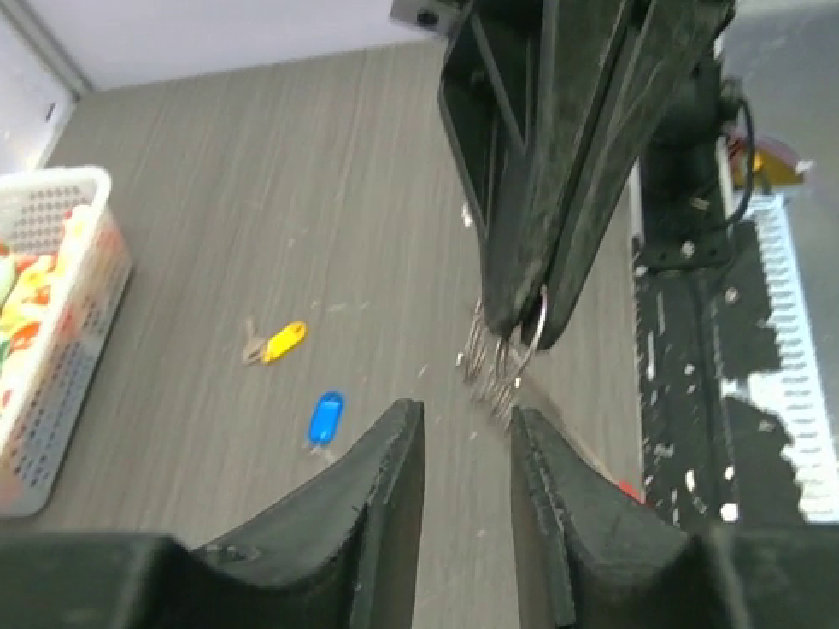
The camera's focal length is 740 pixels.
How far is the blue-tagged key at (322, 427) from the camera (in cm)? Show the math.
True size ≈ 4.8 cm
Opposite edges: (317, 447), (333, 391)
Size in pixels = √((333 - 317)² + (447 - 391)²) = 58 px
Distance = focal length × true size / size in pixels = 740 × 4.8 / 58 = 61.2 cm
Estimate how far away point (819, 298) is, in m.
0.569
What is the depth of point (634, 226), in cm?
64.7
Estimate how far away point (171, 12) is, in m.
0.893
